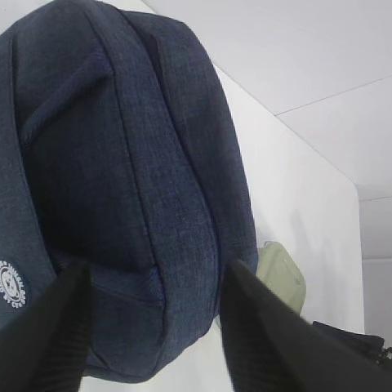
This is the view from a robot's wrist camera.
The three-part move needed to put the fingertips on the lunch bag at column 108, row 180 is 2 cm left, 0 cm up and 9 cm forward.
